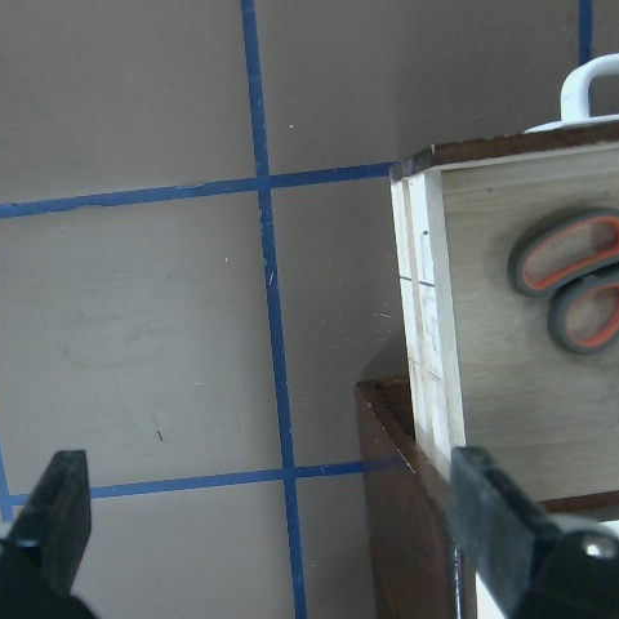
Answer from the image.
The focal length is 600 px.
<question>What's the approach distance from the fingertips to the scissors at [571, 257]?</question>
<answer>Approximately 19.3 centimeters.</answer>
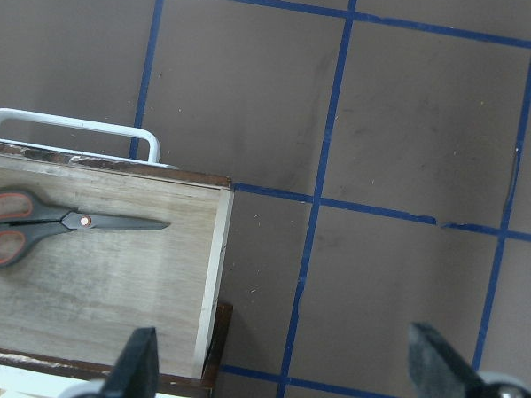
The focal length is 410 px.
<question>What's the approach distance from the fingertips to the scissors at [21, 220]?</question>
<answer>Approximately 24.4 centimeters.</answer>
